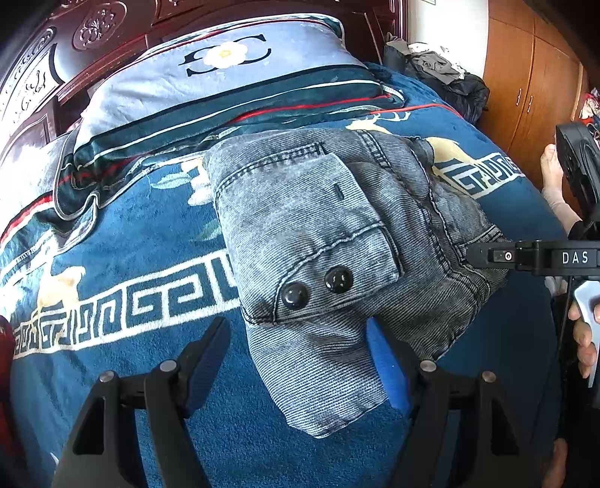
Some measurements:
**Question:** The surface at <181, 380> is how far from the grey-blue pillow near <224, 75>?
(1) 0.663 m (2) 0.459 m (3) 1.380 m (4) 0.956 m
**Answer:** (2)

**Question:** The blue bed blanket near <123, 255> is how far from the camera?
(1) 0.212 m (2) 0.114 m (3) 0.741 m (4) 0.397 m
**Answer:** (1)

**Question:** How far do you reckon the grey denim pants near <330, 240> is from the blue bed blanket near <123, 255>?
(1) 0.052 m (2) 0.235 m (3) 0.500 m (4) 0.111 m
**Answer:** (2)

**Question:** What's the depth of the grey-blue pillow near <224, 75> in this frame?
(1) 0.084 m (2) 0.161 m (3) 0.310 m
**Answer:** (3)

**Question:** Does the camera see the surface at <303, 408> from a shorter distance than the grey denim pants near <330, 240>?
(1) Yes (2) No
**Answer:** (1)

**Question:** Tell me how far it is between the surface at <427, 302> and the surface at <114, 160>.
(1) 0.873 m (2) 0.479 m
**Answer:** (2)

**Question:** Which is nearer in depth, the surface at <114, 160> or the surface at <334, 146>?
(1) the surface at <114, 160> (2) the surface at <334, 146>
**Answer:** (2)

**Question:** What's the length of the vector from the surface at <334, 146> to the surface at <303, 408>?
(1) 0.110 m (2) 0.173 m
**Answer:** (2)

